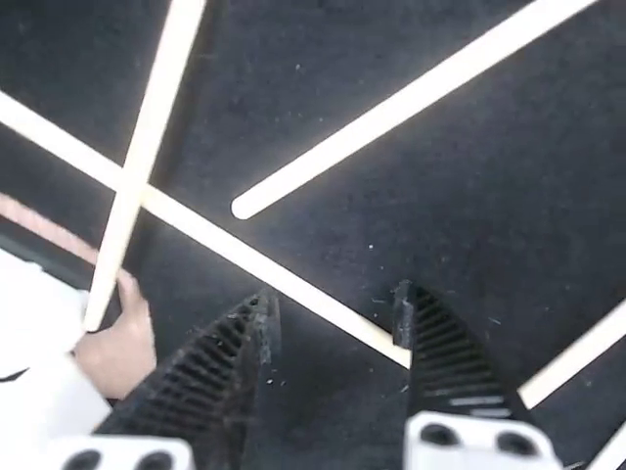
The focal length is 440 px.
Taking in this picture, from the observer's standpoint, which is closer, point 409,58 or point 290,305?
point 409,58

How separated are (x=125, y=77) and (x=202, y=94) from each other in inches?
0.67

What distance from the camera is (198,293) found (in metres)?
0.125

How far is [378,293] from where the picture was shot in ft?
0.405

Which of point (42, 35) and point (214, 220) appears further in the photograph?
point (214, 220)

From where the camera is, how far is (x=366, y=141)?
0.103 m

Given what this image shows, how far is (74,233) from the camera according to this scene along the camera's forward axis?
118 millimetres

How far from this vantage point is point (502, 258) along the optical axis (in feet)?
0.383

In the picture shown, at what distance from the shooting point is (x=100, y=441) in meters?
0.074

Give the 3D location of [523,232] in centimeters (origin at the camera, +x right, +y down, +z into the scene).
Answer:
(5.5, 0.1, 11.3)

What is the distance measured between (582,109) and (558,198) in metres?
0.021

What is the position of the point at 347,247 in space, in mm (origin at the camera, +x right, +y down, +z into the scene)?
(11, 5, 116)

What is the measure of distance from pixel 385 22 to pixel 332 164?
0.032 m

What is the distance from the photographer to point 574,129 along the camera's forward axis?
0.329 feet

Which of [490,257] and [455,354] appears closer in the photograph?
[455,354]

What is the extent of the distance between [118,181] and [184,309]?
4.1cm

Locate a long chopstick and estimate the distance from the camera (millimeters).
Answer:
(195, 226), 115 millimeters

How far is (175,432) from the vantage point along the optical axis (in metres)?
0.079
